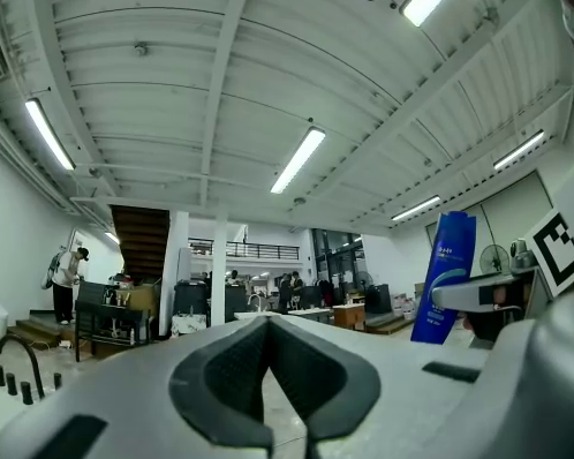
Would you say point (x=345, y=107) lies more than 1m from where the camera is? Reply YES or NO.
YES
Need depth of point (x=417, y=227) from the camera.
4.65m
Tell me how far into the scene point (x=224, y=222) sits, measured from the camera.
3.10m
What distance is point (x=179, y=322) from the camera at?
1.84m
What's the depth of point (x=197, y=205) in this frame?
2.92m
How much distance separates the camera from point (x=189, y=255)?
3.78m
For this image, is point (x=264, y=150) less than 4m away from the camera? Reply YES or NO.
YES
